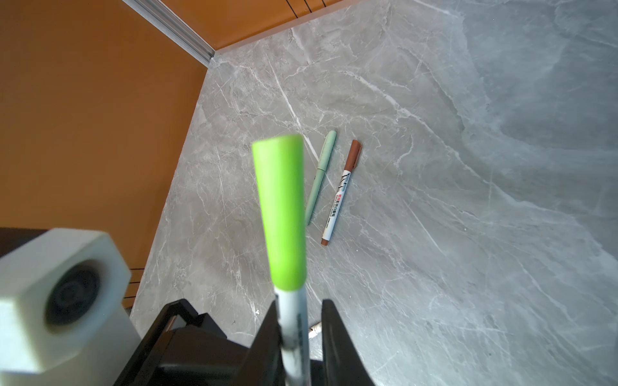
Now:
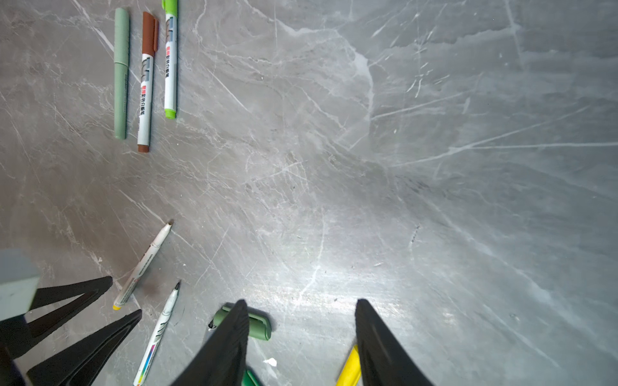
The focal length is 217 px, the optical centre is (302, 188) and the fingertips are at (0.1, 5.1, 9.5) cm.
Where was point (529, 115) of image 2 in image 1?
out of view
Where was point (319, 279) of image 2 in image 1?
out of view
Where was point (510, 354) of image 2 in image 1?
out of view
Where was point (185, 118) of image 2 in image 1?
[370, 232]
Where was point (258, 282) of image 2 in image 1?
out of view
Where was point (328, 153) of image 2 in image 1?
[546, 341]
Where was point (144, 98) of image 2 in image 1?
[337, 204]
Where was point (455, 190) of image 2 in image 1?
out of view
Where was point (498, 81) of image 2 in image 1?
out of view
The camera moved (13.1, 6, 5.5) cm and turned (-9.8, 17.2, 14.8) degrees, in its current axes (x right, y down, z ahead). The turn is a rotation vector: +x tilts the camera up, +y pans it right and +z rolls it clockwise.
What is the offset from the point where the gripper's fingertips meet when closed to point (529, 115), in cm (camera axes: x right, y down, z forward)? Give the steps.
Match in image 1: out of view, so can't triangulate
Estimated depth ~ 14.5 cm
Right of the camera ~ 15.3 cm
Down from the camera ~ -4.5 cm
From the fingertips = (right, down, depth) - fingertips = (15.3, -4.5, 14.5) - (0.1, 5.1, 9.5) = (15.2, -9.6, 5.0) cm
Between the fingers? no
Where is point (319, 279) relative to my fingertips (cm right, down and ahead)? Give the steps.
Match in image 1: out of view, so can't triangulate
Estimated depth ~ 19.0 cm
Right of the camera ~ 1.5 cm
Down from the camera ~ 7.5 cm
From the fingertips = (right, down, depth) - fingertips = (1.5, 7.5, 19.0) - (0.1, 5.1, 9.5) = (1.4, 2.4, 9.5) cm
Between the fingers? no
